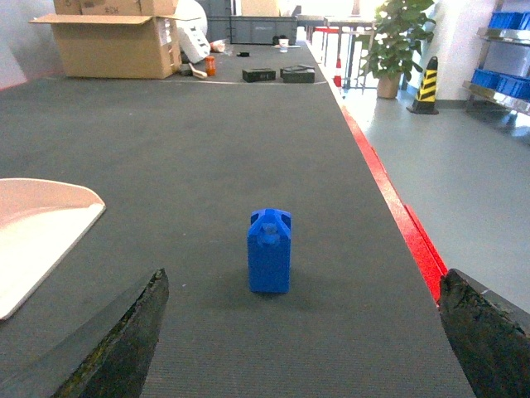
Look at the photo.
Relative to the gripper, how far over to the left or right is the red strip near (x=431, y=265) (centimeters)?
19.4 right
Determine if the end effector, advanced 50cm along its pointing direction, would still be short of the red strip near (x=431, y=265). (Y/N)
N
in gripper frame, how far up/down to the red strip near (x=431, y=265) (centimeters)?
20.9 down
